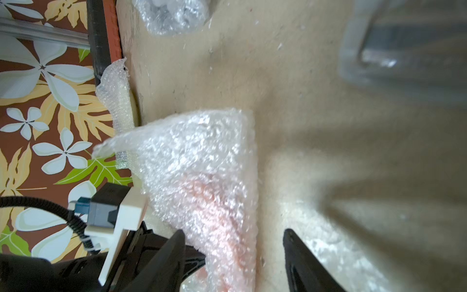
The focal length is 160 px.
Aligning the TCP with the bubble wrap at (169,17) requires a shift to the left.
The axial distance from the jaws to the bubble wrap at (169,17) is 12.8 cm.
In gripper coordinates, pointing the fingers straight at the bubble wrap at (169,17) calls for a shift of 6.2 cm left and 12.0 cm up.
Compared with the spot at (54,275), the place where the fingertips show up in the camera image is higher.
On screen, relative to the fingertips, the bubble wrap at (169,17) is higher.
